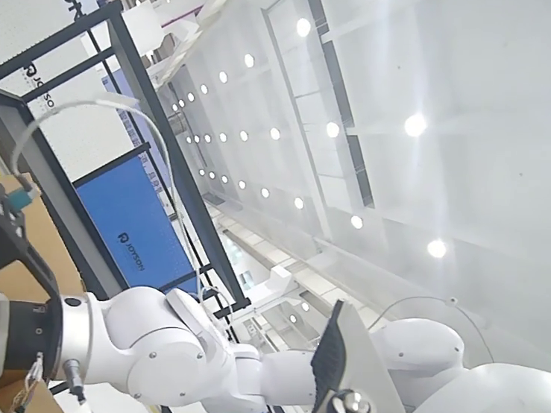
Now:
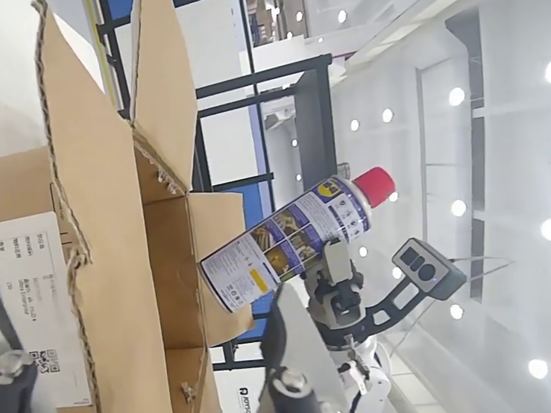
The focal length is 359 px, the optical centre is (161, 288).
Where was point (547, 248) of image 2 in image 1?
[416, 143]
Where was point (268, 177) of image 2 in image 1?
[144, 147]
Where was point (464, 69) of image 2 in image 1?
[303, 0]
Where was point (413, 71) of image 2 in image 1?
[259, 12]
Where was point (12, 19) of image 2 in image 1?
out of view
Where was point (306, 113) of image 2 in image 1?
[128, 71]
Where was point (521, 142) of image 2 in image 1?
[369, 54]
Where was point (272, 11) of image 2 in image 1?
out of view
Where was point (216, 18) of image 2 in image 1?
out of view
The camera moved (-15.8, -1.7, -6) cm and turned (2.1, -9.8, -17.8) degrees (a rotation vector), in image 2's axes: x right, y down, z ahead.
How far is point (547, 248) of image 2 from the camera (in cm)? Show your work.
Match in image 1: (416, 143)
Lens distortion: too large to triangulate
Depth: about 352.0 cm
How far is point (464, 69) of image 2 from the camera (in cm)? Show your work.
Match in image 1: (303, 0)
Lens distortion: too large to triangulate
Depth: about 399.8 cm
